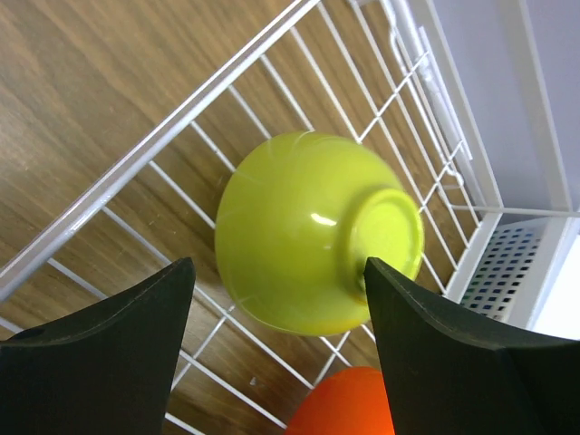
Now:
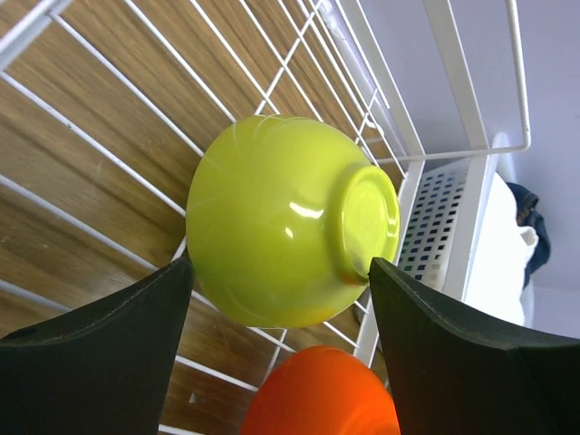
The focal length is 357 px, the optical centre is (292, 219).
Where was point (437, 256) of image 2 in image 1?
[501, 308]
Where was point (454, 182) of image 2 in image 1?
[532, 239]
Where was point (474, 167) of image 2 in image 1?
[552, 227]
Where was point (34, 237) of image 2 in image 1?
[170, 225]
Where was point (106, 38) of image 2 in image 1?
[243, 84]
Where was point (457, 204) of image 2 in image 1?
[530, 260]
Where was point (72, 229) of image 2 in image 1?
[194, 224]
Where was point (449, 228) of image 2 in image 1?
[518, 283]
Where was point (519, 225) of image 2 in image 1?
out of view
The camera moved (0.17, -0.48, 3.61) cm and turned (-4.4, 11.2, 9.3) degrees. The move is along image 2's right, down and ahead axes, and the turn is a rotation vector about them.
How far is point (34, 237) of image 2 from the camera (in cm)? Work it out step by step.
In image 1: (170, 225)
Lens distortion: small
With the camera's turn undone = (170, 225) rotated by (4.4, -11.2, -9.3) degrees = (86, 224)
Parallax in x = 86 - 34 = 52 px
Pixels from centre = 86 - 292 = -206 px
Depth = (focal length * move right - pixels from centre * move ahead) / parallax = (357 * 0.17 - (-206) * 3.61) / 52 = (60.69 - (-743.66)) / 52 = 804.35 / 52 = 15.5 cm
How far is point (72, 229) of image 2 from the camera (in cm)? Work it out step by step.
In image 1: (194, 224)
Lens distortion: small
With the camera's turn undone = (194, 224) rotated by (4.4, -11.2, -9.3) degrees = (114, 219)
Parallax in x = 114 - 72 = 42 px
Pixels from centre = 114 - 292 = -178 px
Depth = (focal length * move right - pixels from centre * move ahead) / parallax = (357 * 0.17 - (-178) * 3.61) / 42 = (60.69 - (-642.58)) / 42 = 703.27 / 42 = 16.7 cm
